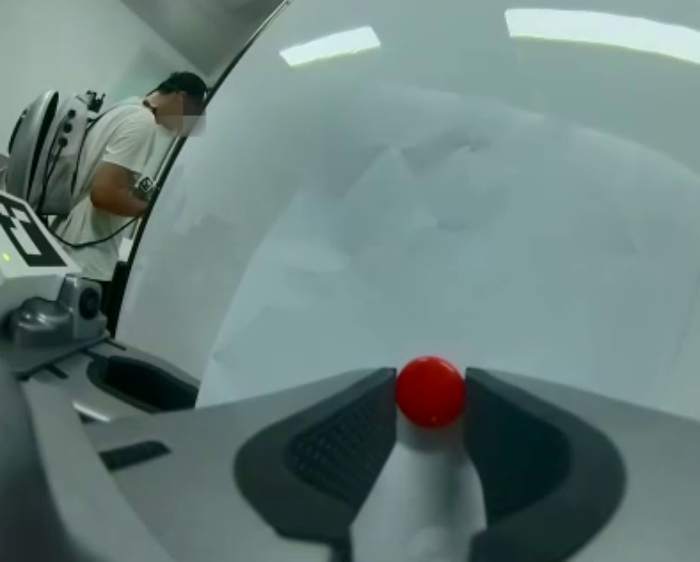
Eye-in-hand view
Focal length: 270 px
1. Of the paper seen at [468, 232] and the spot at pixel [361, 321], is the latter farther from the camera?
yes
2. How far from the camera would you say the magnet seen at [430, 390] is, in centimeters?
It's about 10.9 cm away.
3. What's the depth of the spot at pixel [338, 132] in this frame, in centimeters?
16.2 cm, roughly.
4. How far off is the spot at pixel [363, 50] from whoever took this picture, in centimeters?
The camera is 17.2 cm from the spot at pixel [363, 50].
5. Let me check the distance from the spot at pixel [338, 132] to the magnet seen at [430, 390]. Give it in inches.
My estimate is 6.3 in.
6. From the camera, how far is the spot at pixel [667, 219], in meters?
It's 0.059 m away.
